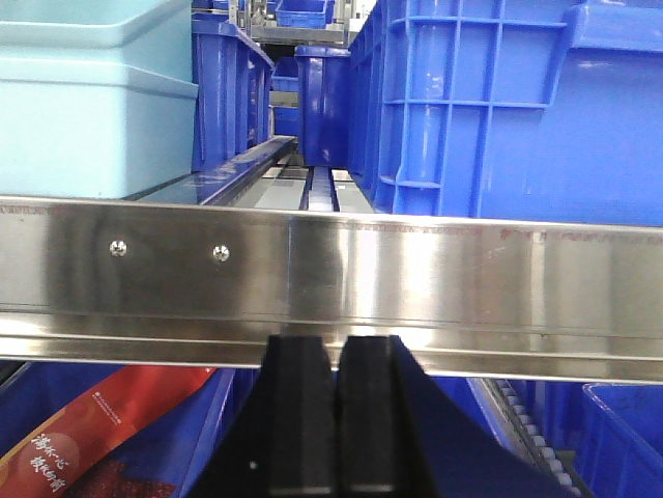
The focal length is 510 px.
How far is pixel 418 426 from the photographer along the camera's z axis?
0.079 metres

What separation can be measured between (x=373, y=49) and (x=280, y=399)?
17.30 inches

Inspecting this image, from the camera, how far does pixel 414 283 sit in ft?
0.964

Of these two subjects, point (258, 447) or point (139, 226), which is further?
point (139, 226)

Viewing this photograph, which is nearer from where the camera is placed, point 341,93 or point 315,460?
point 315,460

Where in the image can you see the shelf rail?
[332,281]

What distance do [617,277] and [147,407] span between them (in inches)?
30.63

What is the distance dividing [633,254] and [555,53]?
0.125 meters

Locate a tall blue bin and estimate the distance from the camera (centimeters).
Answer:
(508, 103), 31.4 centimeters

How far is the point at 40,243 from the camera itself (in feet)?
0.947

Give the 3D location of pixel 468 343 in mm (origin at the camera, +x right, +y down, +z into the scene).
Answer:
(81, 66, 301)

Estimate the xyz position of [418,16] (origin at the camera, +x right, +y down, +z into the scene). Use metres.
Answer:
(0.051, -0.127, 0.304)

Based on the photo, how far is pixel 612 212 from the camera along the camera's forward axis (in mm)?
346

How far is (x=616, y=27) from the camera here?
0.292 metres

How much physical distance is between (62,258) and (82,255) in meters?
0.011

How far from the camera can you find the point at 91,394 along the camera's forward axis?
80.3cm

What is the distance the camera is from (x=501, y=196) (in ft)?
1.107

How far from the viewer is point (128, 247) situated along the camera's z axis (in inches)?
11.39

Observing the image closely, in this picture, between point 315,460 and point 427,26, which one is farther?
point 427,26
